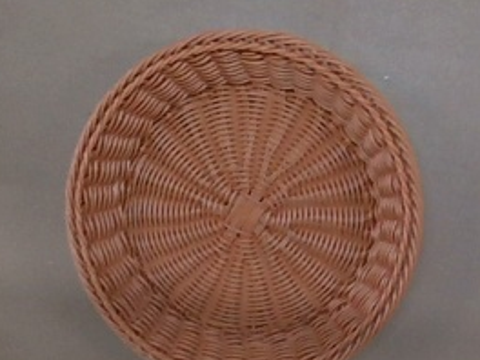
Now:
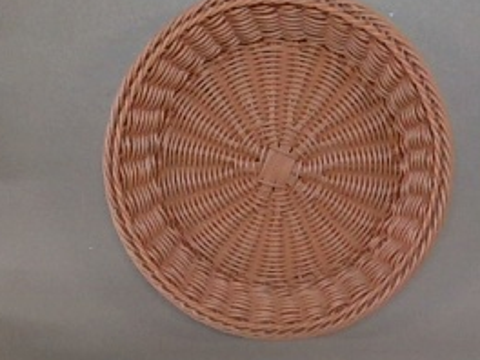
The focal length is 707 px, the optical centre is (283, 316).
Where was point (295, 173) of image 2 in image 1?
[262, 223]
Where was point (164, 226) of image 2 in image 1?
[124, 254]
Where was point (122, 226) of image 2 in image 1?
[77, 249]
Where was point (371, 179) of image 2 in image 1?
[340, 240]
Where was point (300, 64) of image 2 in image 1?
[284, 114]
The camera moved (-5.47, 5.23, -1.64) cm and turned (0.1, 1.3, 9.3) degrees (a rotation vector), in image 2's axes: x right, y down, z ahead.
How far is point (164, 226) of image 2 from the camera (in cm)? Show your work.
Same point in image 1: (124, 254)
Lens distortion: small
Corrected for the turn = (124, 254) rotated by (-0.1, -1.3, -9.3) degrees = (99, 283)
Parallax in x = 99 - 164 = -65 px
Pixels from centre = 99 - 283 = -184 px
Depth = (focal length * move right - pixels from centre * move ahead) / parallax = (707 * (-5.47) - (-184) * (-1.64)) / (-65) = (-3867.29 - 301.76) / (-65) = -4169.05 / (-65) = 64.1 cm
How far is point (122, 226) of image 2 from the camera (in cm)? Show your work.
Same point in image 1: (77, 249)
Lens distortion: small
Corrected for the turn = (77, 249) rotated by (-0.1, -1.3, -9.3) degrees = (51, 285)
Parallax in x = 51 - 122 = -71 px
Pixels from centre = 51 - 283 = -232 px
Depth = (focal length * move right - pixels from centre * move ahead) / parallax = (707 * (-5.47) - (-232) * (-1.64)) / (-71) = (-3867.29 - 380.48) / (-71) = -4247.77 / (-71) = 59.8 cm
